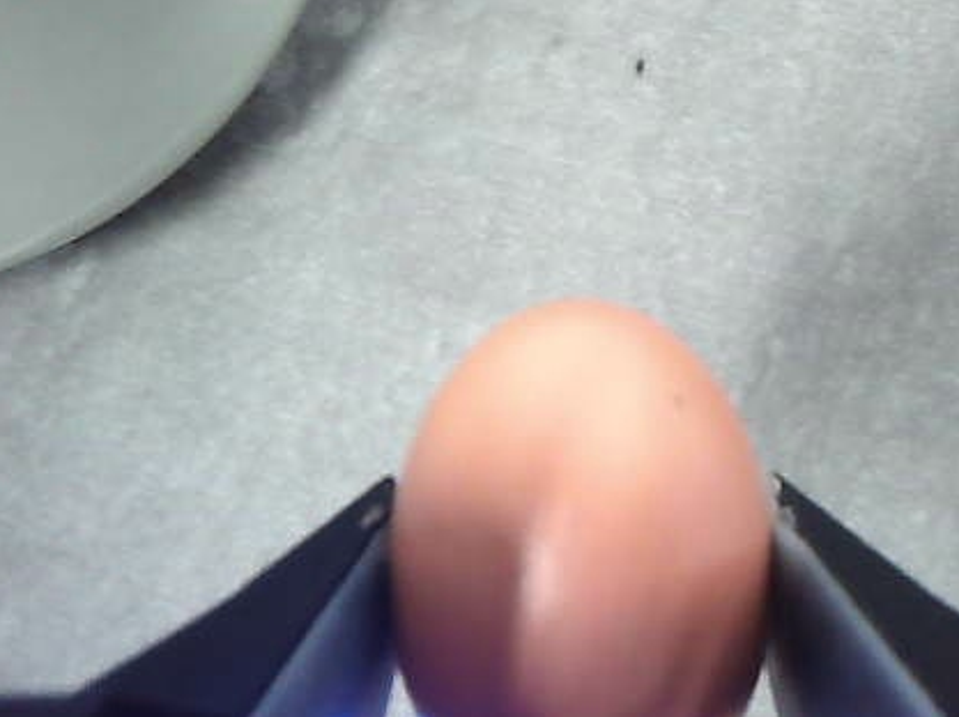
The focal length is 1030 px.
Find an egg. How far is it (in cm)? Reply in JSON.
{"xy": [580, 525], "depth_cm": 10.7}
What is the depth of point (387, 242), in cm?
28.2
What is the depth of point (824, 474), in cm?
26.0
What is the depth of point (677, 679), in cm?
10.7
